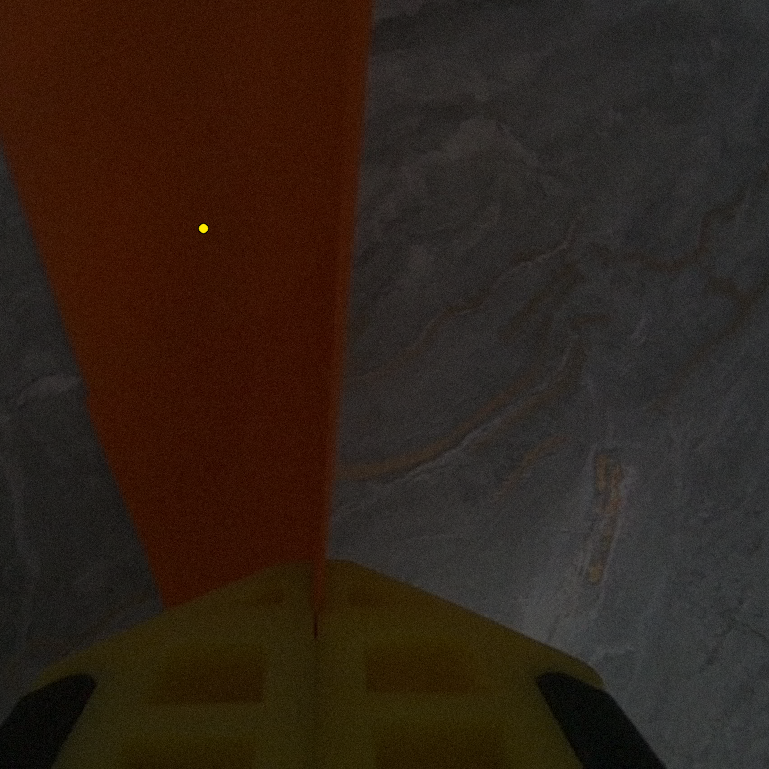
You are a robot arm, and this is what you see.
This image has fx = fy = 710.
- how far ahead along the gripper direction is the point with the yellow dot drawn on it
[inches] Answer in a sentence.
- The forward offset of the point with the yellow dot drawn on it from the gripper's fingertips along the gripper's axis is 2.0 in.
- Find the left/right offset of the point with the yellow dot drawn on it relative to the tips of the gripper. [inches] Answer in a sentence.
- The off-center distance of the point with the yellow dot drawn on it from the gripper centerline is 0.7 in left.
